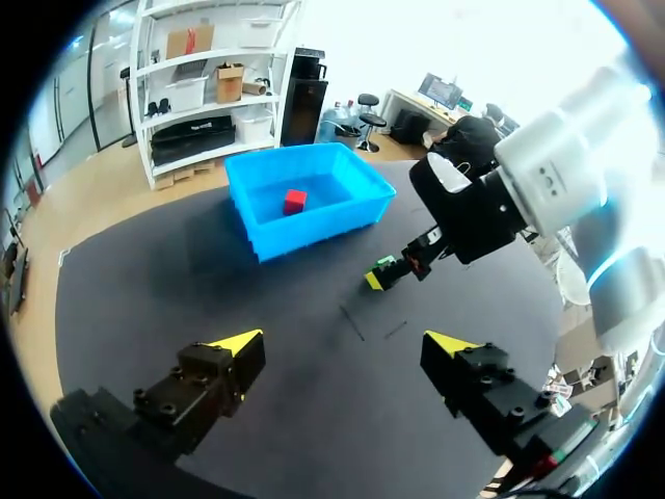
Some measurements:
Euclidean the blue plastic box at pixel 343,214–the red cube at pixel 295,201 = 8 centimeters.
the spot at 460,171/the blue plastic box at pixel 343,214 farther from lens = The spot at 460,171.
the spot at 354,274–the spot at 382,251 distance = 7 centimeters.
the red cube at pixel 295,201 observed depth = 31 centimeters.
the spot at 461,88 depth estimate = 181 centimeters.
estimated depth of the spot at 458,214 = 17 centimeters.
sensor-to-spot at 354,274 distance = 30 centimeters.
